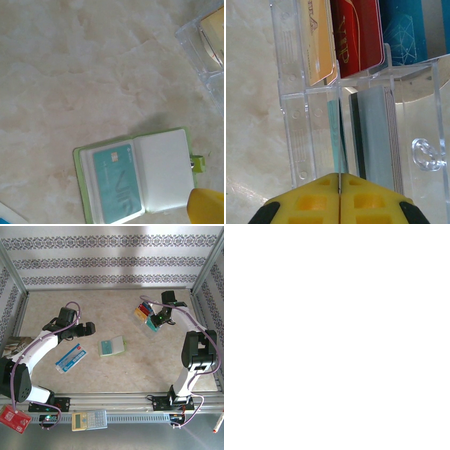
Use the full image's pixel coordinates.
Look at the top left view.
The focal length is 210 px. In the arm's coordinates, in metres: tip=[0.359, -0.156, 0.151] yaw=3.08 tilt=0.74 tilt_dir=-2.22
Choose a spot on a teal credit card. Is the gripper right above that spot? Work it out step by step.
Teal credit card: pixel (117, 184)
Spot straight below the gripper: (22, 171)
Error right in the picture ≈ 0.110 m
Error up in the picture ≈ -0.018 m
Picture right, in the arm's axes = (cos(yaw), sin(yaw)) = (cos(3.08), sin(3.08)) = (-0.998, 0.062)
Picture up, in the arm's axes = (-sin(yaw), cos(yaw)) = (-0.062, -0.998)
Move = error right * picture right + error up * picture up = 0.110 * (-0.998, 0.062) + (-0.018) * (-0.062, -0.998) = (-0.109, 0.025) m
New position = tip + move = (0.359, -0.156) + (-0.109, 0.025) = (0.250, -0.131) m
Distance to move = sqrt((-0.109)^2 + 0.025^2) = 0.112 m
Lined up (within 0.02 m)? 0.112 >= 0.02, so no
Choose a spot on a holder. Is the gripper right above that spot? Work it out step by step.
Holder: pixel (83, 195)
Spot straight below the gripper: (22, 171)
Error right in the picture ≈ 0.070 m
Error up in the picture ≈ -0.029 m
Picture right, in the arm's axes = (cos(yaw), sin(yaw)) = (cos(3.08), sin(3.08)) = (-0.998, 0.062)
Picture up, in the arm's axes = (-sin(yaw), cos(yaw)) = (-0.062, -0.998)
Move = error right * picture right + error up * picture up = 0.070 * (-0.998, 0.062) + (-0.029) * (-0.062, -0.998) = (-0.068, 0.033) m
New position = tip + move = (0.359, -0.156) + (-0.068, 0.033) = (0.291, -0.123) m
Distance to move = sqrt((-0.068)^2 + 0.033^2) = 0.076 m
Lined up (within 0.02 m)? 0.076 >= 0.02, so no
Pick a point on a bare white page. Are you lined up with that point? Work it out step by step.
Bare white page: pixel (162, 168)
Spot straight below the gripper: (22, 171)
Error right in the picture ≈ 0.168 m
Error up in the picture ≈ 0.000 m
Picture right, in the arm's axes = (cos(yaw), sin(yaw)) = (cos(3.08), sin(3.08)) = (-0.998, 0.062)
Picture up, in the arm's axes = (-sin(yaw), cos(yaw)) = (-0.062, -0.998)
Move = error right * picture right + error up * picture up = 0.168 * (-0.998, 0.062) + 0.000 * (-0.062, -0.998) = (-0.168, 0.010) m
New position = tip + move = (0.359, -0.156) + (-0.168, 0.010) = (0.191, -0.146) m
Distance to move = sqrt((-0.168)^2 + 0.010^2) = 0.168 m
Lined up (within 0.02 m)? 0.168 >= 0.02, so no
